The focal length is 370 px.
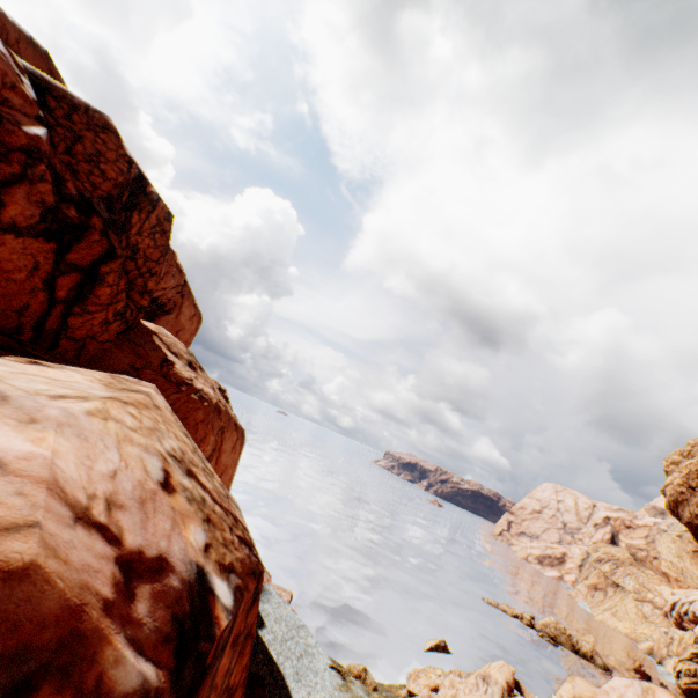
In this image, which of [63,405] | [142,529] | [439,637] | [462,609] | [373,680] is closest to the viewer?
[142,529]

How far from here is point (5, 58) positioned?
9228mm

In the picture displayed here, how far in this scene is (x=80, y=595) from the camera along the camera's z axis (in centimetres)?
306

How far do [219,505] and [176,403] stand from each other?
11512 mm

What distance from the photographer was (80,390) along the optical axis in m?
5.97

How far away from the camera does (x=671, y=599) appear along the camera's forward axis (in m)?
74.6

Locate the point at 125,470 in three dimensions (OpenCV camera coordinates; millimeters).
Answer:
(-2996, 1625, 5013)

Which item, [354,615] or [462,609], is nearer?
[354,615]

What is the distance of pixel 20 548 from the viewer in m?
2.88

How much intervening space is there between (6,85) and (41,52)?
2115cm

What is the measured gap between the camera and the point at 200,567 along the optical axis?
16.2 feet

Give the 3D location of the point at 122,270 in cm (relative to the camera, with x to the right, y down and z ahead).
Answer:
(-786, -273, 1280)

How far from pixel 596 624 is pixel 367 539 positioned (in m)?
52.3

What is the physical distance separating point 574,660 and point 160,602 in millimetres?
69804

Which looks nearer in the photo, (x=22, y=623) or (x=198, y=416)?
(x=22, y=623)

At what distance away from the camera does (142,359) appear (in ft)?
52.7

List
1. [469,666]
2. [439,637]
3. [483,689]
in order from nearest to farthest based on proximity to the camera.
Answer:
[483,689] → [469,666] → [439,637]

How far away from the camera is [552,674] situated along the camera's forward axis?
44055 mm

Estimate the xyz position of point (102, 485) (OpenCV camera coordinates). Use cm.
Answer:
(-292, 161, 443)

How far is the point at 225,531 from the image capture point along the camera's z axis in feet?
20.2

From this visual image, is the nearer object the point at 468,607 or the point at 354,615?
the point at 354,615

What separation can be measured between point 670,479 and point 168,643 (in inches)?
2461

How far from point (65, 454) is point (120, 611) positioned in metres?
1.82
